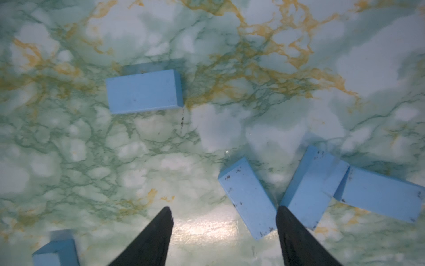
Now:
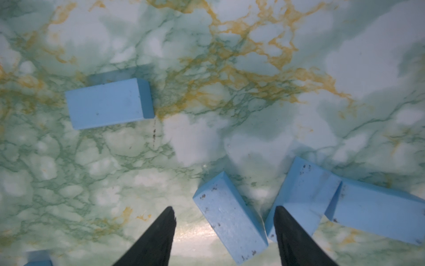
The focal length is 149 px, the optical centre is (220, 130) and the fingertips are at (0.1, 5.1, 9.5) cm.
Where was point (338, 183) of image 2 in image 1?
[347, 168]
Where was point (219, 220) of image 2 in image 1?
[241, 199]
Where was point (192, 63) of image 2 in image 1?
[220, 60]
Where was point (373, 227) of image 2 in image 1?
[375, 207]
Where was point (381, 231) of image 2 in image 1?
[382, 210]
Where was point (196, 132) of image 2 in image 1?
[221, 120]
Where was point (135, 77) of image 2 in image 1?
[169, 69]
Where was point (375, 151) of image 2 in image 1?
[377, 143]
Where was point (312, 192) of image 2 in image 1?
[324, 175]
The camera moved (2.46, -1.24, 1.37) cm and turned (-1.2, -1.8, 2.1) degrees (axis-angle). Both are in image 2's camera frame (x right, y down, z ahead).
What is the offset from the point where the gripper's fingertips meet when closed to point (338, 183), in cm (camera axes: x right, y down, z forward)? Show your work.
Match in image 1: (347, 168)
Lens distortion: small
Corrected for the turn = (347, 168) rotated by (1.2, 1.8, -2.1) degrees = (356, 161)
Shift in y = 161 − 183 = -22 px
Pixels from centre = 161 − 130 = 31 px
Depth = (focal length × move down − pixels from centre × move ahead) / shift = (149 × (-1.24) − 31 × 1.37) / (-22) = (-184.76 − 42.47) / (-22) = -227.23 / (-22) = 10.3 cm
Right of the camera ≈ 8.1 cm
Down from the camera ≈ 3.5 cm
Offset = (right, down, depth) − fingertips = (8.1, 3.5, 10.3) − (0.1, 5.1, 9.5) = (8.0, -1.6, 0.8) cm
Between the fingers? no
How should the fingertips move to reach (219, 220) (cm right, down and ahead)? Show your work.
Match in image 1: (241, 199)
Lens distortion: small
Corrected for the turn = (241, 199) rotated by (1.2, 1.8, -2.1) degrees = (248, 195)
Shift in x = 248 − 219 = 29 px
Pixels from centre = 248 − 220 = 28 px
Depth = (focal length × move right − pixels from centre × move ahead) / shift = (149 × 2.46 − 28 × 1.37) / 29 = (366.54 − 38.36) / 29 = 328.18 / 29 = 11.3 cm
Right of the camera ≈ -0.1 cm
Down from the camera ≈ 6.4 cm
Offset = (right, down, depth) − fingertips = (-0.1, 6.4, 11.3) − (0.1, 5.1, 9.5) = (-0.2, 1.3, 1.8) cm
Between the fingers? no
